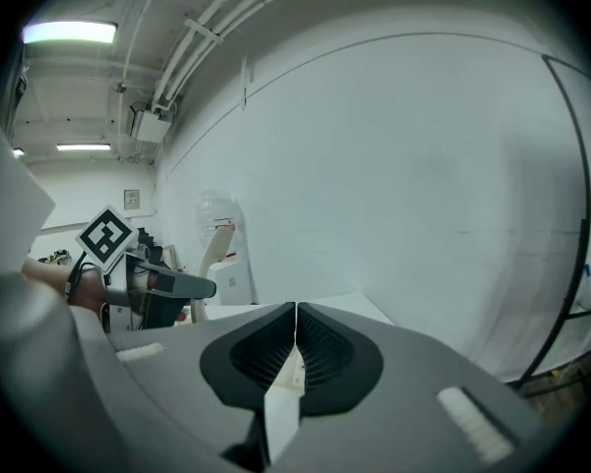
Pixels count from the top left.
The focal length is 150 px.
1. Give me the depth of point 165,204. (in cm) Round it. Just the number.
246
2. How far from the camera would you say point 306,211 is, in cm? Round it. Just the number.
77
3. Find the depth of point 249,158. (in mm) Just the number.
943
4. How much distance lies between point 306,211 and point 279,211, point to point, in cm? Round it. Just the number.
18
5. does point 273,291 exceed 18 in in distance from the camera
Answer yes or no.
yes
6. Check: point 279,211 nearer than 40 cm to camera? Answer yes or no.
no
